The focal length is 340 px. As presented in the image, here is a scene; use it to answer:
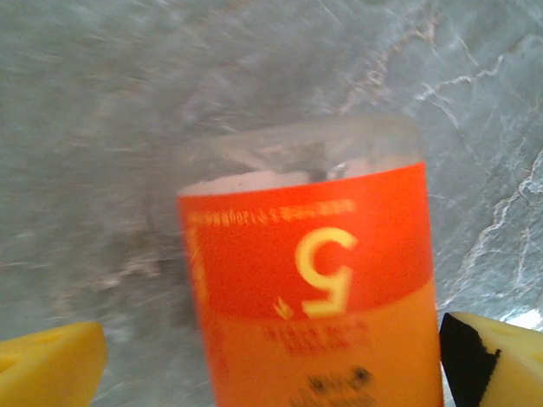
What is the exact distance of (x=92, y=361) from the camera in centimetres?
8.9

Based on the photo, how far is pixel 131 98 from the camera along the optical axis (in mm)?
109

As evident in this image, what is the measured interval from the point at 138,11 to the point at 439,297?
14.3 cm

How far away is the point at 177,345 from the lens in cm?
11.8

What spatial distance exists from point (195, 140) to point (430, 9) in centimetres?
9.2

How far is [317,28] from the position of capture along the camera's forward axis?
0.113 meters

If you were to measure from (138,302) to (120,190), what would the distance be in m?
0.039

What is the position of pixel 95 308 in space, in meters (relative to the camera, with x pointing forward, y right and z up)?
(0.114, -0.060, -0.036)

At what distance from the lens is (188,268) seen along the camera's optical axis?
0.116 m

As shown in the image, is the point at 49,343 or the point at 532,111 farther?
the point at 532,111

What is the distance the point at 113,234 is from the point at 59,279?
0.024 meters

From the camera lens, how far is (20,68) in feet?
0.345

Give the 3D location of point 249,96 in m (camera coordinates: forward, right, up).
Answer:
(0.113, -0.007, 0.035)

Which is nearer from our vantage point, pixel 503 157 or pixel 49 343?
pixel 49 343

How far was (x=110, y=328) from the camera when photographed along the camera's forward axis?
0.378 feet

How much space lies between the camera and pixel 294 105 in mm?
114
